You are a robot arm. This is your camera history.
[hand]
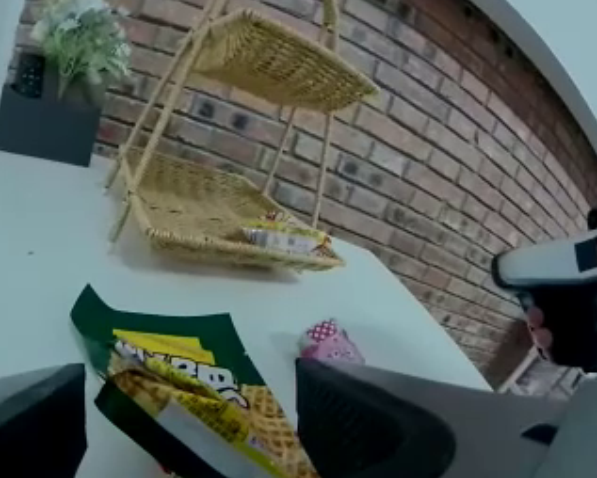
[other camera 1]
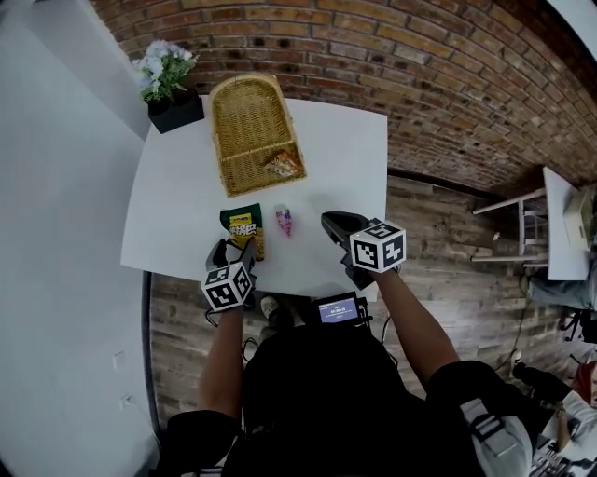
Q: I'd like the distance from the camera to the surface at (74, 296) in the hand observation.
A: 14.8 centimetres, roughly.
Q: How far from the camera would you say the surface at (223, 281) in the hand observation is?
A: About 26.8 centimetres.
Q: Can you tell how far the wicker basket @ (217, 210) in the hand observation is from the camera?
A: Depth: 38.1 centimetres.
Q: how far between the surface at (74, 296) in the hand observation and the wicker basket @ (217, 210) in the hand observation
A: Approximately 25.0 centimetres.
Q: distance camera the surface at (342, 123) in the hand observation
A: Its depth is about 66.6 centimetres.
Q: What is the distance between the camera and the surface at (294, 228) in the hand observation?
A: It's 30.0 centimetres away.
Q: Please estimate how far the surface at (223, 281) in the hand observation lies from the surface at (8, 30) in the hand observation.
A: Best guess: 73.9 centimetres.
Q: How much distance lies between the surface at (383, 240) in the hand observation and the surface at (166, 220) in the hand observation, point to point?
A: I'd say 65.9 centimetres.
